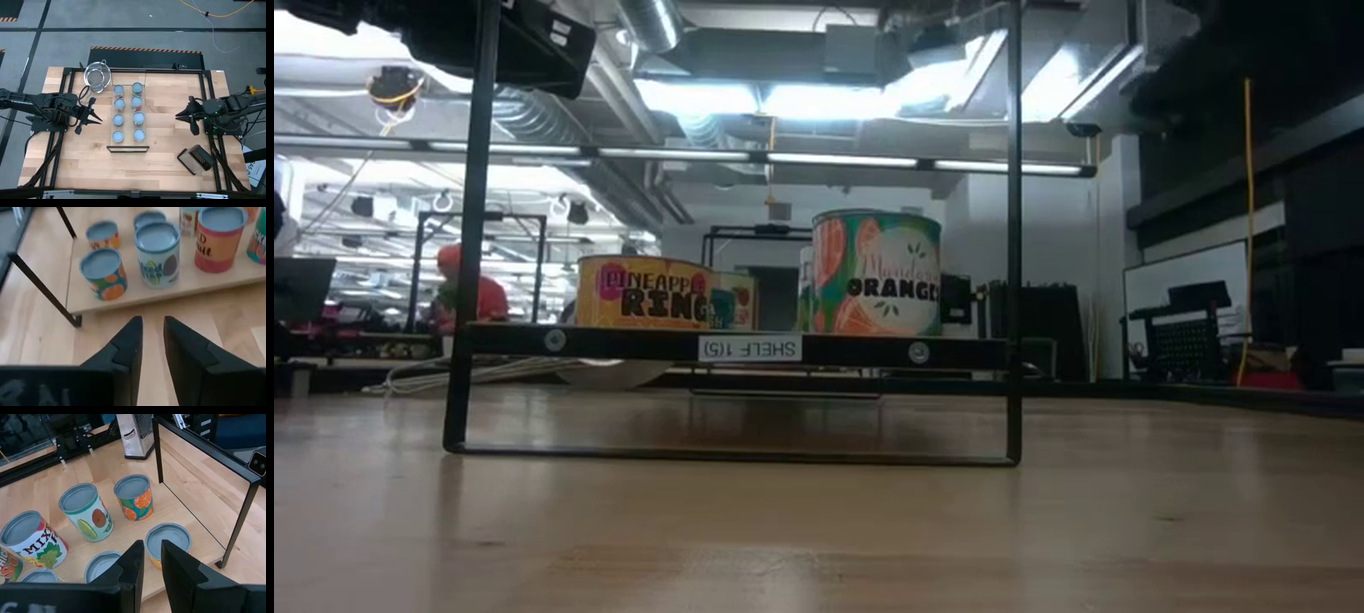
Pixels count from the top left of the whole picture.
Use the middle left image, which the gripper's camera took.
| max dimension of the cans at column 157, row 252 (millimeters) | 101 |
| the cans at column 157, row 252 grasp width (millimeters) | 57 |
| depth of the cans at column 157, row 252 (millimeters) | 262 |
